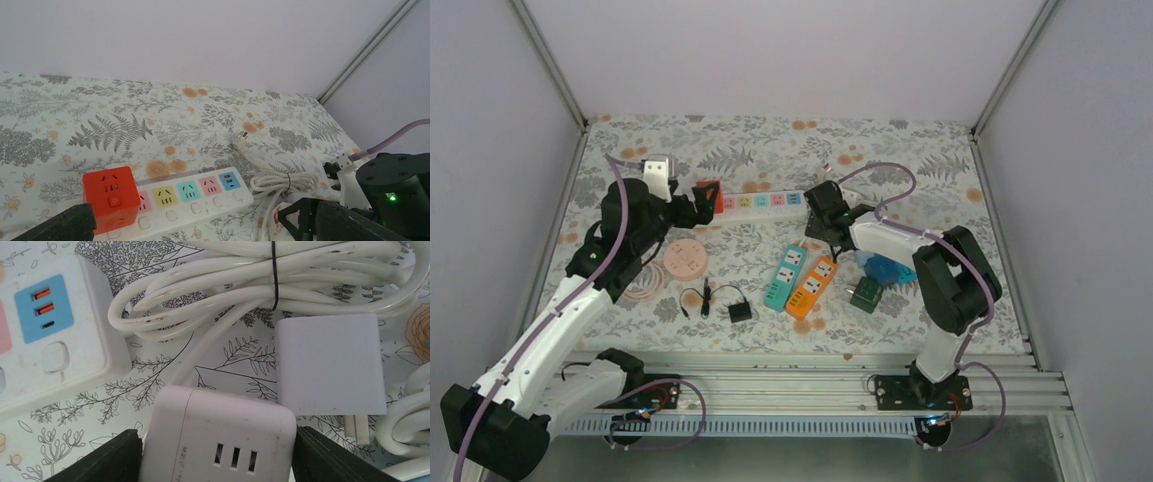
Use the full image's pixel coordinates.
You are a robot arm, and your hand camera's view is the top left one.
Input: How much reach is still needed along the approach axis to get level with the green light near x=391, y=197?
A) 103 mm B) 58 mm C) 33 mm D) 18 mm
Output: A) 103 mm
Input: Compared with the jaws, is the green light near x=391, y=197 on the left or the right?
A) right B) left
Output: A) right
